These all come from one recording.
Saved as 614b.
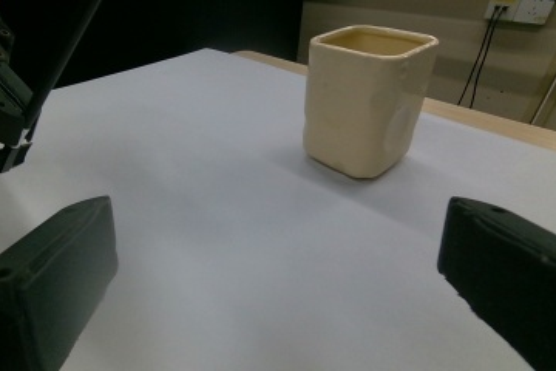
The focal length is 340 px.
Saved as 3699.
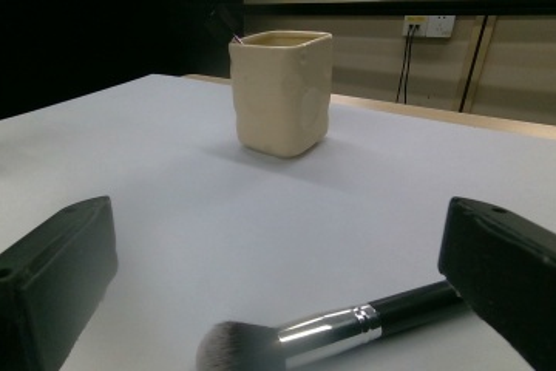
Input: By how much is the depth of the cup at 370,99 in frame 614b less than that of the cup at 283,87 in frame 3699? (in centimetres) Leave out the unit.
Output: 4.9
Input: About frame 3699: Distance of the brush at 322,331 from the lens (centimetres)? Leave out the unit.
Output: 15.7
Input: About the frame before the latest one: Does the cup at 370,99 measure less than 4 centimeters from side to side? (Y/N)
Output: N
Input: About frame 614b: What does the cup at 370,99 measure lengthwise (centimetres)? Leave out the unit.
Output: 13.7
